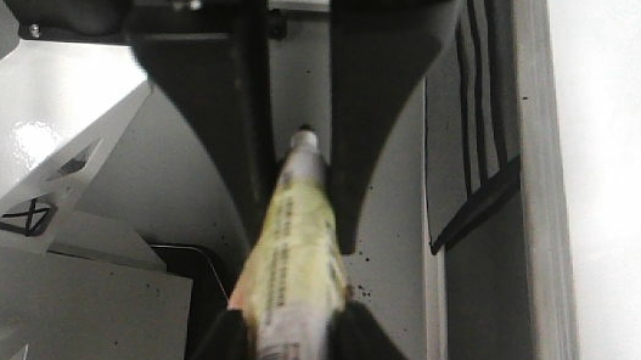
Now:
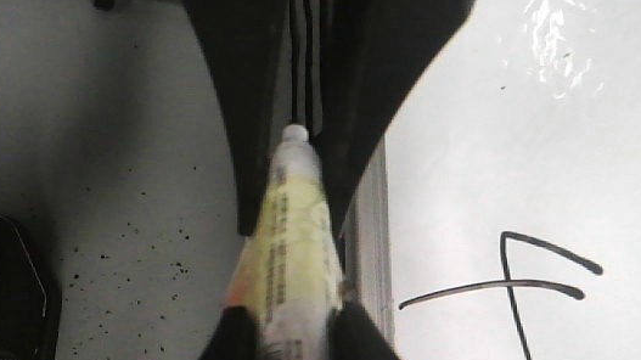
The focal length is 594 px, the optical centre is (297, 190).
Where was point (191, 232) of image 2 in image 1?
[371, 255]
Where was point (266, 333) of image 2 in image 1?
moved
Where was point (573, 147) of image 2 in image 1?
out of view
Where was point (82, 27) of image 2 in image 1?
hidden
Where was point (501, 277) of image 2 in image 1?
out of view
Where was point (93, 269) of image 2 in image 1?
hidden
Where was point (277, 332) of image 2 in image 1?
moved
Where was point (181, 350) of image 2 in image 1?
out of view
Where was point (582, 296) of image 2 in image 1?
out of view
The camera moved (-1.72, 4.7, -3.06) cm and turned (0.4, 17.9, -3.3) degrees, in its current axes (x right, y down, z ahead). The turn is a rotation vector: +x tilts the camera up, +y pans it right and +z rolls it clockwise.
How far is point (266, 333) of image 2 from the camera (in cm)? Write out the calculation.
Same point in image 1: it moved, so can't triangulate
Depth by eye ≈ 10.6 cm
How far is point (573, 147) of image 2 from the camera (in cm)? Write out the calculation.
Same point in image 1: out of view, so can't triangulate
Depth by eye ≈ 29.3 cm
